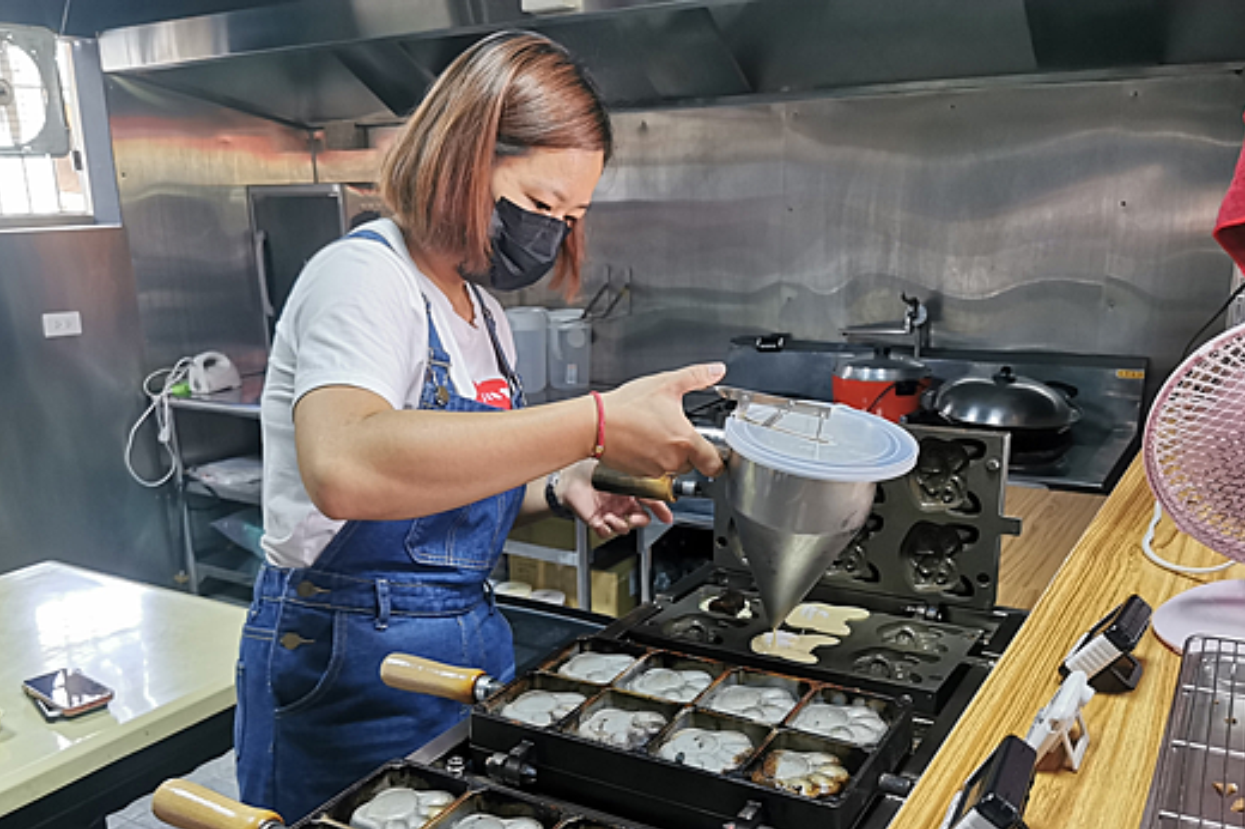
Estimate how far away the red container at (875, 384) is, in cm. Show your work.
Edge pixels: (831, 385), (928, 385)
Actual size across the view ~ 31.4 cm
Size in pixels = 928 - 831 = 97 px
Focal length ~ 1060 px
Distance from the camera = focal length * actual size / size in pixels = 1060 * 31.4 / 97 = 343.1 cm
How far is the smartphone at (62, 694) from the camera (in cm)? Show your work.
Edge pixels: (39, 710), (109, 687)
Actual size across the view ~ 13.4 cm
Size in pixels = sqrt((109 - 39)**2 + (710 - 687)**2) = 74 px
Distance from the camera = focal length * actual size / size in pixels = 1060 * 13.4 / 74 = 191.9 cm
